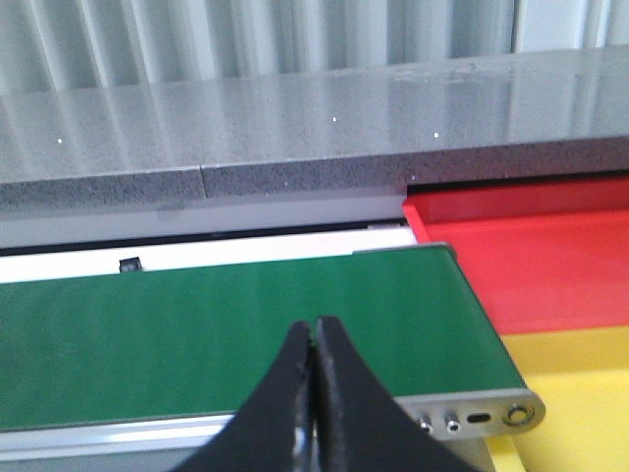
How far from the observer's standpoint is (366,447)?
6.5 centimetres

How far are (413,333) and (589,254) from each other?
284 millimetres

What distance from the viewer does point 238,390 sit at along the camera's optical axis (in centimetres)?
25.9

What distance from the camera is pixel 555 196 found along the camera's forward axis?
21.11 inches

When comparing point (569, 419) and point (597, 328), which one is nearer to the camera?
point (569, 419)

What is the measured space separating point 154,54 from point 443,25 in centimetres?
63.5

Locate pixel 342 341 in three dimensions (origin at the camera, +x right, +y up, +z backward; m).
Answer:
(0.006, -0.024, -0.099)

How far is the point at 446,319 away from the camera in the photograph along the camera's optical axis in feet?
0.980

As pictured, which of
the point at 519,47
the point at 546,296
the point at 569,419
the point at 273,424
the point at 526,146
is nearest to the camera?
the point at 273,424

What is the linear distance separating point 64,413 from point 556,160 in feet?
1.611

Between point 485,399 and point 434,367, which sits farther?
point 434,367

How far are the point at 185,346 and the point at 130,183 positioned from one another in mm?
285

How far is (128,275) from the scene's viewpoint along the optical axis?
375mm

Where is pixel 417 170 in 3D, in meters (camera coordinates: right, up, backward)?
(0.113, 0.058, -0.519)

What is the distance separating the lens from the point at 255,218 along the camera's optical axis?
569mm

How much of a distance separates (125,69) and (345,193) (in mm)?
797

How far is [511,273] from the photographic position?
18.07 inches

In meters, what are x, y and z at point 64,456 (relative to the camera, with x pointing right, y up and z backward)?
(-0.128, -0.120, -0.253)

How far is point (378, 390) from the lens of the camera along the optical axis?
0.081 m

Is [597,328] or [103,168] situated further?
[103,168]

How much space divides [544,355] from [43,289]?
0.367m

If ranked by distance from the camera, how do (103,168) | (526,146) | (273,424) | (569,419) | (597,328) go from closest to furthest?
(273,424) → (569,419) → (597,328) → (526,146) → (103,168)

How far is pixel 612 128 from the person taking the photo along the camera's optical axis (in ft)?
1.708
